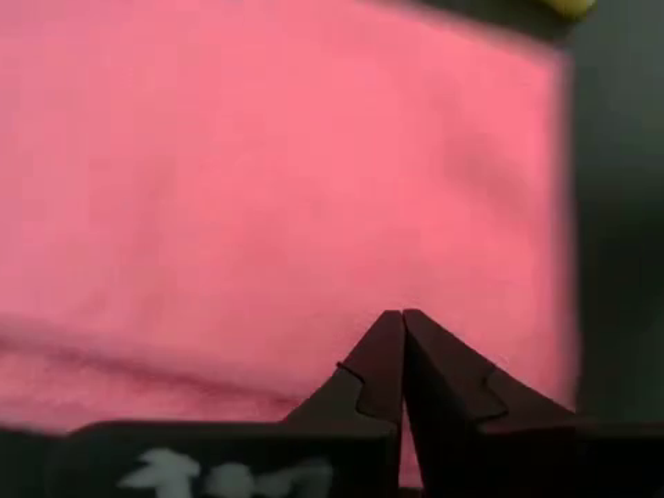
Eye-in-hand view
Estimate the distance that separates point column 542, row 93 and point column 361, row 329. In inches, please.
Roughly 4.9 in.
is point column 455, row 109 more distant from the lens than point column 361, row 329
Yes.
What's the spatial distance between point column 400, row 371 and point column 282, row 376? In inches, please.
Roughly 2.0 in.
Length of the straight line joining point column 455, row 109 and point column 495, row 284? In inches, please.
Roughly 2.7 in.
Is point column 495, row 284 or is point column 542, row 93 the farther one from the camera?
Point column 542, row 93.
